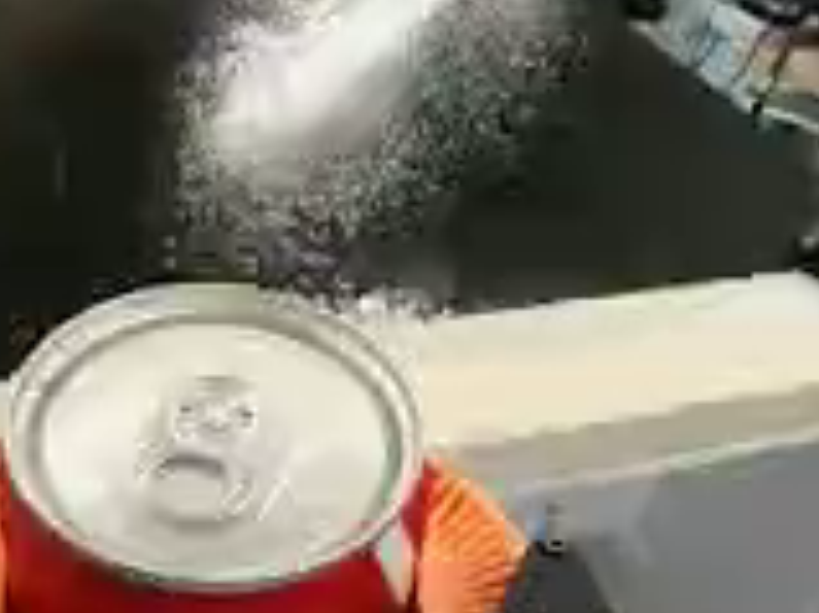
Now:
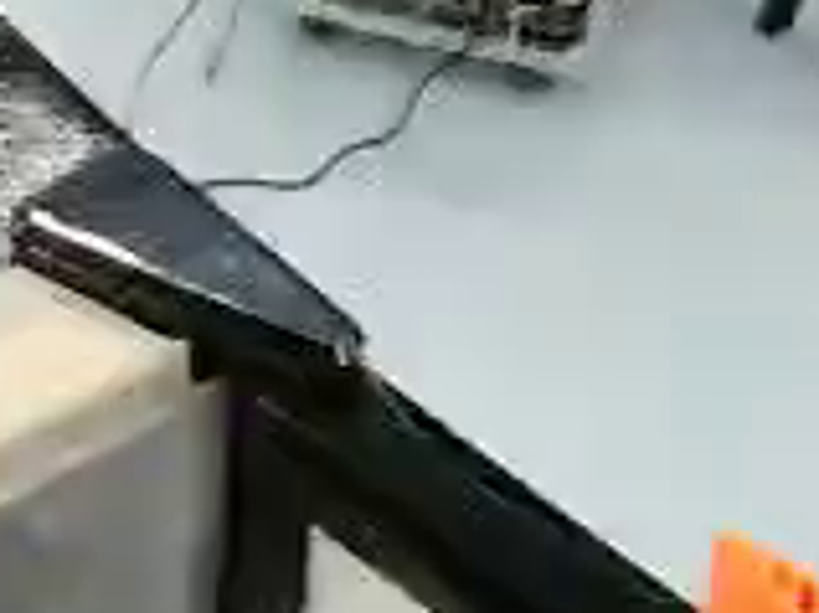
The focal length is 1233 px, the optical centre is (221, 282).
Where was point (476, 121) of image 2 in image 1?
out of view
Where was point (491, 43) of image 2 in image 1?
out of view
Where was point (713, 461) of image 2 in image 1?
out of view
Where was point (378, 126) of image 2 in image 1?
hidden
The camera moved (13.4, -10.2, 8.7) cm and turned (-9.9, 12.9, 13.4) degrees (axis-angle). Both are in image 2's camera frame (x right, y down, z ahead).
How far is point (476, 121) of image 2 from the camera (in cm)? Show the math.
Same point in image 1: out of view, so can't triangulate
Depth: about 172.2 cm
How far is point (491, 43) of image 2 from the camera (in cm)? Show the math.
Same point in image 1: out of view, so can't triangulate
Depth: about 170.8 cm
